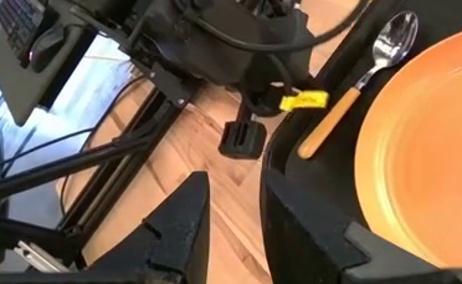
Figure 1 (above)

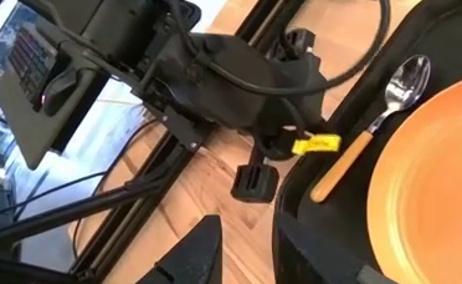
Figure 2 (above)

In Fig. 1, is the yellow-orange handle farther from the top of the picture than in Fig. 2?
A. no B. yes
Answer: A
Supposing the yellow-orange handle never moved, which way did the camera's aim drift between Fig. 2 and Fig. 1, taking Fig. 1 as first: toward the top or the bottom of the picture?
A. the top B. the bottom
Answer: A
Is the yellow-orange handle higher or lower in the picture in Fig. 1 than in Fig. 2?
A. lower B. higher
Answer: B
